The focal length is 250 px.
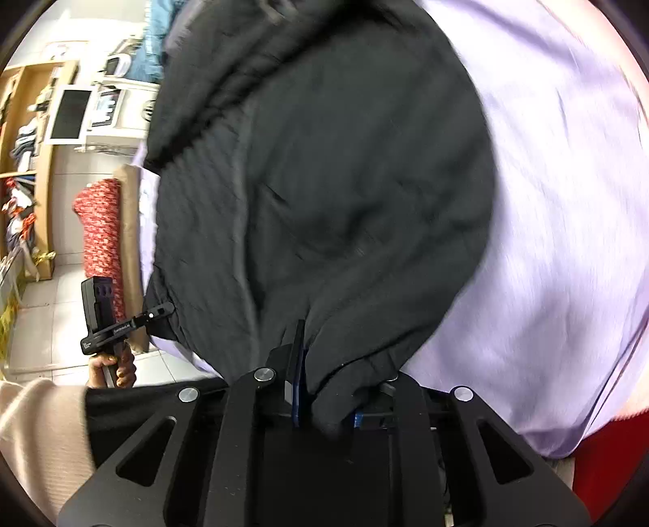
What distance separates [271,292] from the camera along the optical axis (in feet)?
0.695

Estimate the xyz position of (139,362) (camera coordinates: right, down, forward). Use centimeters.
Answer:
(-87.4, 46.8, 88.1)

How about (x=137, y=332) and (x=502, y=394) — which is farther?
(x=137, y=332)

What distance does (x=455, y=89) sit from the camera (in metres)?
0.106

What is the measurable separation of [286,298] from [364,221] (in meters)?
0.091

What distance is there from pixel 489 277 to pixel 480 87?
118 millimetres

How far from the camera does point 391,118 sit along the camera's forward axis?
0.434 ft

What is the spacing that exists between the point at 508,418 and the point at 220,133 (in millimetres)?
379

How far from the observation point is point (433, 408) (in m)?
0.067

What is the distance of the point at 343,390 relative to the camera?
0.083m

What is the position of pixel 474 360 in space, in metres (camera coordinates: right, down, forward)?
(0.092, 0.058, 0.122)

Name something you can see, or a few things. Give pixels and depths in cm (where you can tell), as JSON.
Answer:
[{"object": "red patterned roll", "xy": [102, 234]}, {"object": "monitor", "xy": [68, 116]}, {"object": "lavender cover", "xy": [568, 243]}, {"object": "jacket", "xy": [344, 182], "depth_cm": 15.7}]

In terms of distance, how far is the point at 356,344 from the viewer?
0.097 m

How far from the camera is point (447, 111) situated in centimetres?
11.2

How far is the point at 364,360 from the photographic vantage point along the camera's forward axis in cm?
9.3

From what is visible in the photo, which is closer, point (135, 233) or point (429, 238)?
point (429, 238)

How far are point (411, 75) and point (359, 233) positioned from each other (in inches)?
4.54

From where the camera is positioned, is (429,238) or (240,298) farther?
(240,298)
